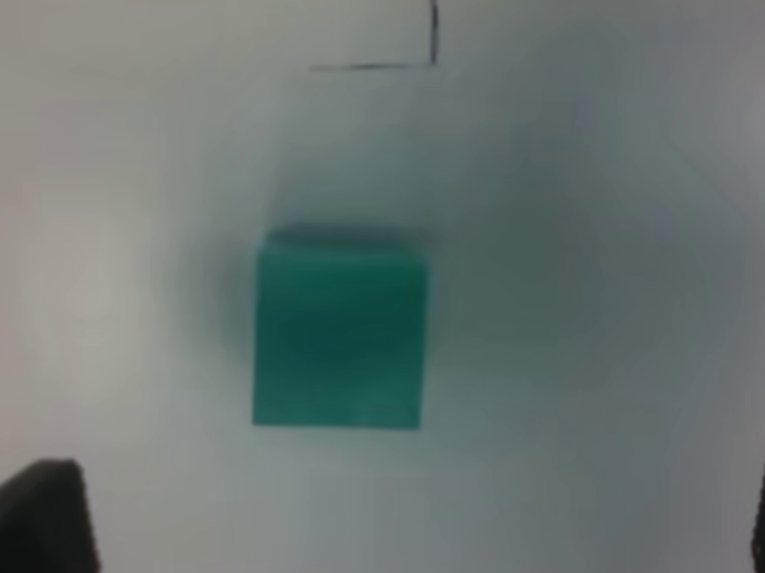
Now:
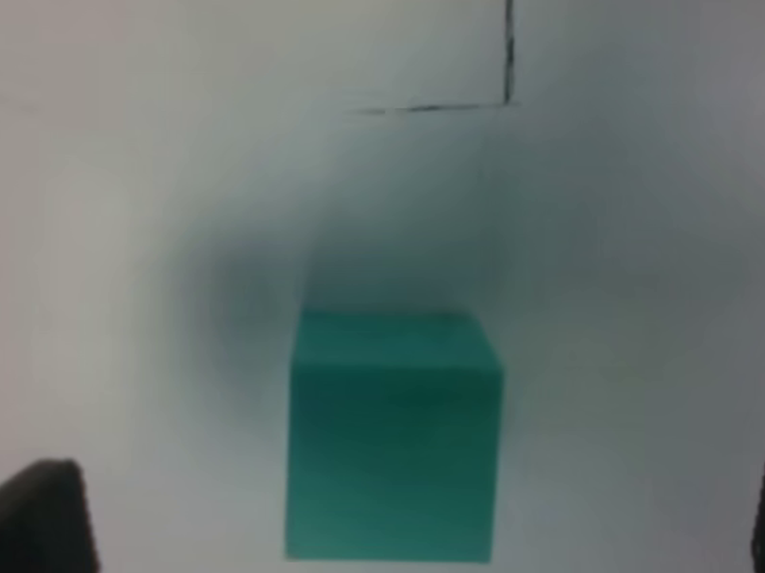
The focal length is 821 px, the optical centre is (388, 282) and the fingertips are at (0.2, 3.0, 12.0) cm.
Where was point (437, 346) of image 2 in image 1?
[376, 255]
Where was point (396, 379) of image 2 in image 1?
[342, 272]
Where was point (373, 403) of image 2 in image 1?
[325, 291]
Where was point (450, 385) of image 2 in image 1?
[385, 279]
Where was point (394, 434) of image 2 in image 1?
[342, 317]
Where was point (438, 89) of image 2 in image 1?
[376, 49]
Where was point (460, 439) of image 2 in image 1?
[393, 321]
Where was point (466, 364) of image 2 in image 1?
[397, 264]
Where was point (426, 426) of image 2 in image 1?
[366, 311]
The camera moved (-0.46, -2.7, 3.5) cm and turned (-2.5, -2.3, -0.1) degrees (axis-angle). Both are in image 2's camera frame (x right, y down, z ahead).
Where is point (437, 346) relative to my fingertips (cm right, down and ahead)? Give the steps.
In image 1: (376, 255)
Lens distortion: small
Without the rotation = (376, 255) rotated by (2.5, 2.3, 0.1) degrees = (409, 219)
Shift in y = 219 - 346 = -127 px
Pixels from centre = 219 - 282 = -63 px
Depth = (focal length * move down - pixels from centre * move ahead) / shift = (821 * (-2.7) - (-63) * 3.5) / (-127) = (-2216.7 - (-220.5)) / (-127) = -1996.2 / (-127) = 15.7 cm
Right of the camera = (x - centre x) * depth / focal length = (437 - 388) * 15.7 / 821 = 0.9 cm
Down from the camera = (y - centre y) * depth / focal length = (346 - 282) * 15.7 / 821 = 1.2 cm
Offset = (right, down, depth) - fingertips = (0.9, 1.2, 15.7) - (0.2, 3.0, 12.0) = (0.7, -1.8, 3.7) cm
Is that point where the fingertips would close? no
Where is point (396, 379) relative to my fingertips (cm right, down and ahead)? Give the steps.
In image 1: (342, 272)
Lens distortion: small
Without the rotation = (342, 272) rotated by (2.5, 2.3, 0.1) degrees = (375, 236)
Shift in y = 236 - 379 = -143 px
Pixels from centre = 236 - 282 = -46 px
Depth = (focal length * move down - pixels from centre * move ahead) / shift = (821 * (-2.7) - (-46) * 3.5) / (-143) = (-2216.7 - (-161)) / (-143) = -2055.7 / (-143) = 14.4 cm
Right of the camera = (x - centre x) * depth / focal length = (396 - 388) * 14.4 / 821 = 0.1 cm
Down from the camera = (y - centre y) * depth / focal length = (379 - 282) * 14.4 / 821 = 1.7 cm
Offset = (right, down, depth) - fingertips = (0.1, 1.7, 14.4) - (0.2, 3.0, 12.0) = (-0.1, -1.3, 2.4) cm
Is that point where the fingertips would close? no
